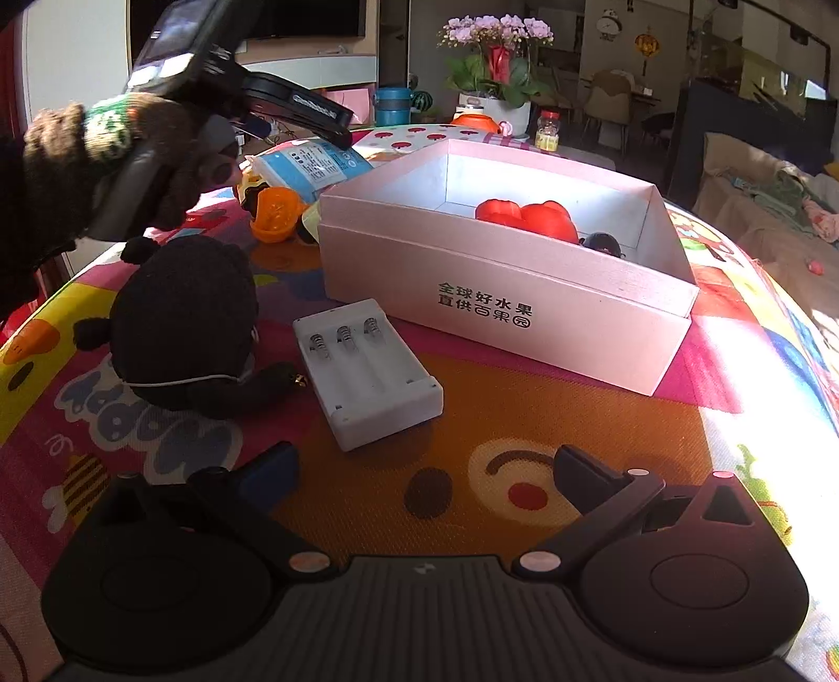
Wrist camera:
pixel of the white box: (504, 294)
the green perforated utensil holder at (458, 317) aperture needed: no green perforated utensil holder in view
